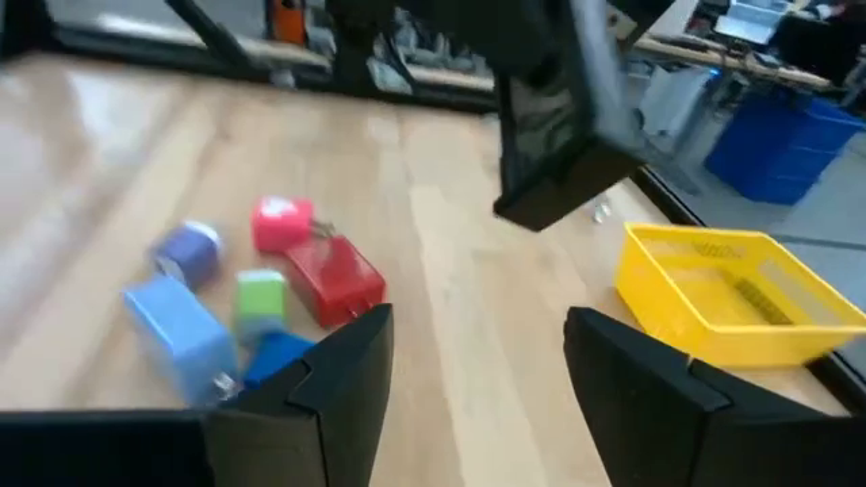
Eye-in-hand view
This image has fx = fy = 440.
Turn the picture a quarter turn clockwise: would the red block at (338, 282) be above or below the pale blue block at (181, 332)? Answer in JSON.
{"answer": "below"}

If the red block at (338, 282) were nudged slightly rightward in the image, would it get farther sideways from the pale blue block at (181, 332)? Answer in JSON.
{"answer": "yes"}

Would the green cube at (260, 294) survive a crop that discards the right half of the image? Answer in JSON.
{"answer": "yes"}

Suppose a robot drags the green cube at (260, 294) a little to the right. Relative to the image, is that away from the centre or toward the centre? Answer in JSON.
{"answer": "toward the centre"}

